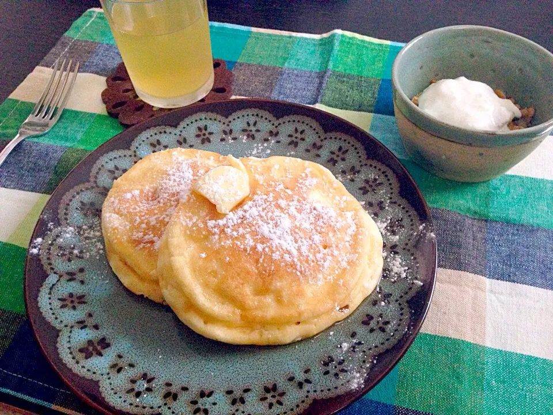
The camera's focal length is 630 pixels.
1. The flower-shaped wooden coaster — depth? Round it. Tell me briefly.
I'd say 48 cm.
2. How wide is the pancake at x=270, y=257 where the fingers would close on it? Round it. Tell me briefly.
It's about 12 cm across.
3. Check the length of the flower-shaped wooden coaster. Round it. Tell me briefly.
10 cm end to end.
